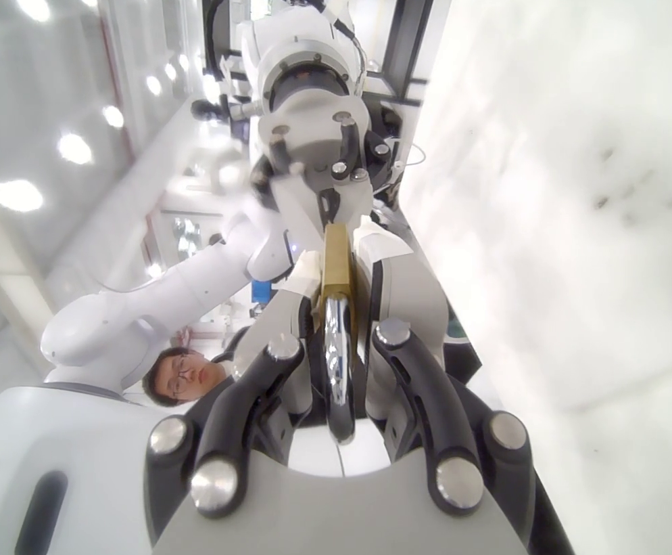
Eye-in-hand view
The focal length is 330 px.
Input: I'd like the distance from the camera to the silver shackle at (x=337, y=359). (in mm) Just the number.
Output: 99
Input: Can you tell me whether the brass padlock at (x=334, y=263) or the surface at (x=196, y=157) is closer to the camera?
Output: brass padlock at (x=334, y=263)
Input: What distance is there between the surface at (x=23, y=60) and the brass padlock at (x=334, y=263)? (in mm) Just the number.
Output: 4860
